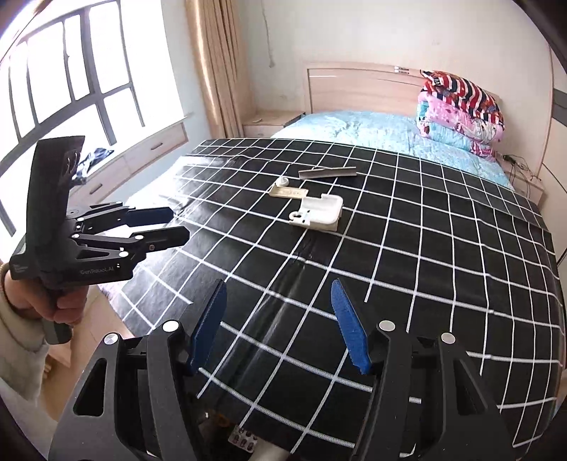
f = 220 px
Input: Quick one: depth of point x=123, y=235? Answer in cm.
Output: 32.8
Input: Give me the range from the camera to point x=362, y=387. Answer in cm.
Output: 13.6
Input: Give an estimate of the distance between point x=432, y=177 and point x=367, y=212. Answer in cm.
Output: 17.5
